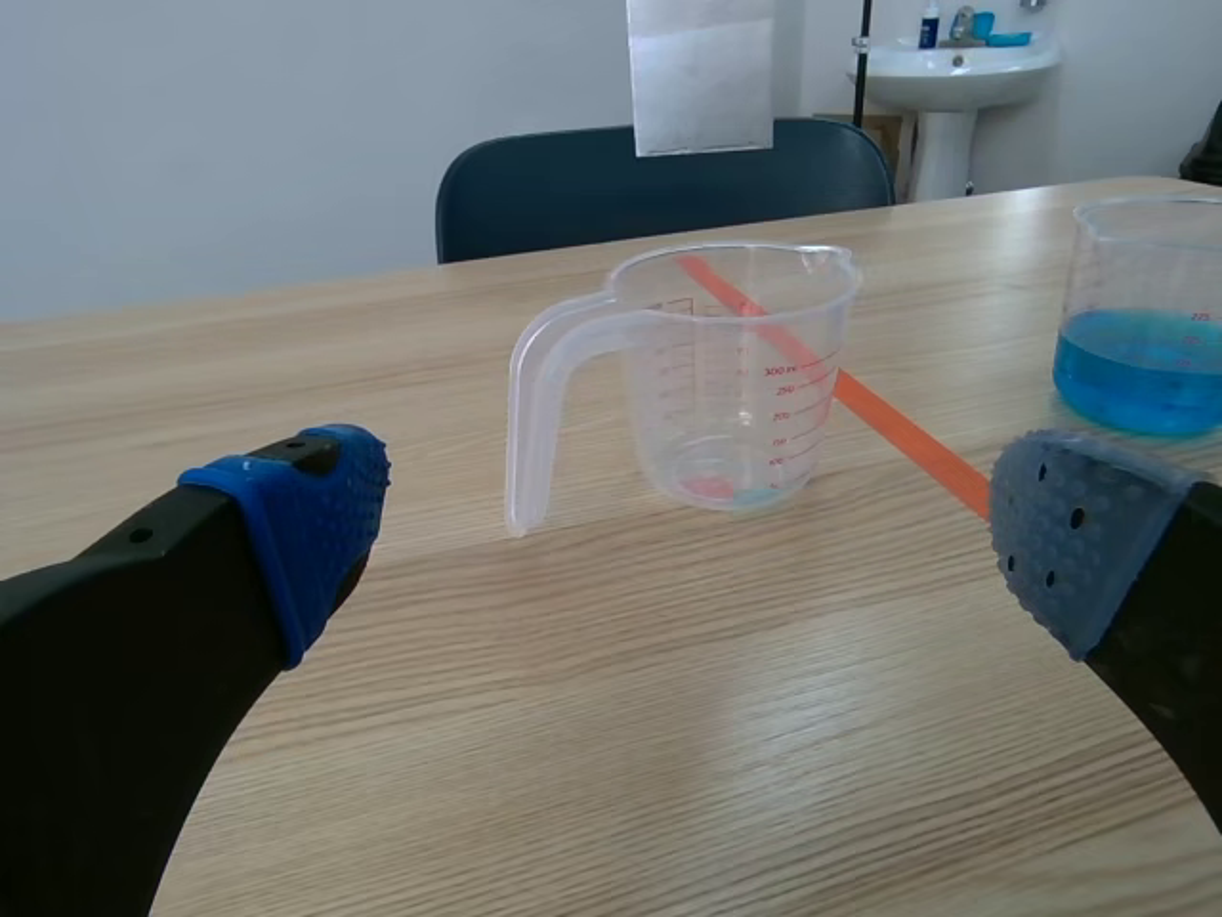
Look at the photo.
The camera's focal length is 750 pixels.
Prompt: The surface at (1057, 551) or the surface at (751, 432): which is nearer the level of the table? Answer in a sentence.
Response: It's the surface at (751, 432).

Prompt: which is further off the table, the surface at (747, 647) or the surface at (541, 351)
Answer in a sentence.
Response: It's the surface at (541, 351).

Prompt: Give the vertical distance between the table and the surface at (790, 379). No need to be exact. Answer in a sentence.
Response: Its height is 6 cm.

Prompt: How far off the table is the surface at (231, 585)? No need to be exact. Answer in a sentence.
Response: It's 12 cm up.

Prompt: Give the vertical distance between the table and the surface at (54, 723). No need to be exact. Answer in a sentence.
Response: It's 13 cm up.

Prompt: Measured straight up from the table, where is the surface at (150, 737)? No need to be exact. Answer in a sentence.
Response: Its height is 12 cm.

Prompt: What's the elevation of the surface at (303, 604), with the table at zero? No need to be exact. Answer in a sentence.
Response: Its height is 11 cm.

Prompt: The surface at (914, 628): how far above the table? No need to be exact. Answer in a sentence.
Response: Its height is 0 cm.

